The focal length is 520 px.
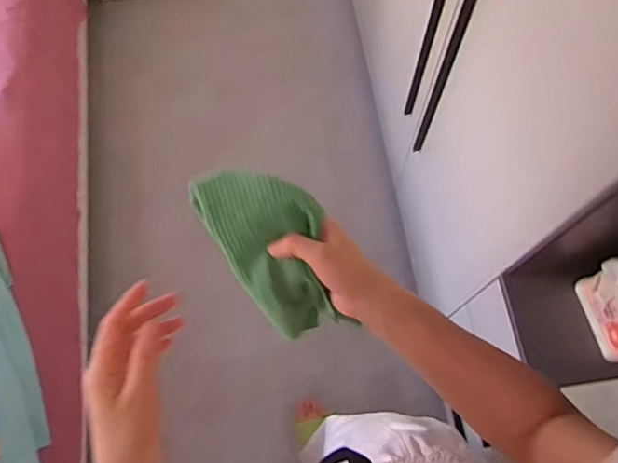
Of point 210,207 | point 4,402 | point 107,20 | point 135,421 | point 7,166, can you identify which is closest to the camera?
point 135,421

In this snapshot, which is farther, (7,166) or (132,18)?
(132,18)

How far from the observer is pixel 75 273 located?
1.387 meters

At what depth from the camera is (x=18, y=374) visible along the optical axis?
1023 mm

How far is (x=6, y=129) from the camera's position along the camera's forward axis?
1.230 m

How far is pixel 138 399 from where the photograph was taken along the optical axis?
398 millimetres

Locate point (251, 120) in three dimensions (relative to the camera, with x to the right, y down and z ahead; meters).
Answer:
(-0.224, -0.431, 2.031)

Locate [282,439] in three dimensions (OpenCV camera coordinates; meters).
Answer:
(-0.072, 0.572, 1.436)

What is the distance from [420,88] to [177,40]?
1152 millimetres

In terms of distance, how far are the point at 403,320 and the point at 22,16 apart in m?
1.354

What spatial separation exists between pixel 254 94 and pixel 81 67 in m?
0.614

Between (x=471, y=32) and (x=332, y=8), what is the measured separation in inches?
46.87

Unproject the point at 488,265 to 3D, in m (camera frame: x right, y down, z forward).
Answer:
(0.372, 0.071, 1.079)

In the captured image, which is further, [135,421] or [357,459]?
[357,459]

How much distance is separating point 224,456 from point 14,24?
1229mm

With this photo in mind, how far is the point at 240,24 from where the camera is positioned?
1.957 meters

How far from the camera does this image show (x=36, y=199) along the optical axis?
1282mm

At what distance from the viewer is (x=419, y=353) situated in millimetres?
478

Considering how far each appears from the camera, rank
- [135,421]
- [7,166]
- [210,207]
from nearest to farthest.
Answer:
[135,421]
[210,207]
[7,166]

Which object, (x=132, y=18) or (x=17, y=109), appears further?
(x=132, y=18)

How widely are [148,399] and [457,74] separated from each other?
30.96 inches

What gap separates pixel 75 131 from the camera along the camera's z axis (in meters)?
1.571

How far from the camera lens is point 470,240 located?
111.8cm
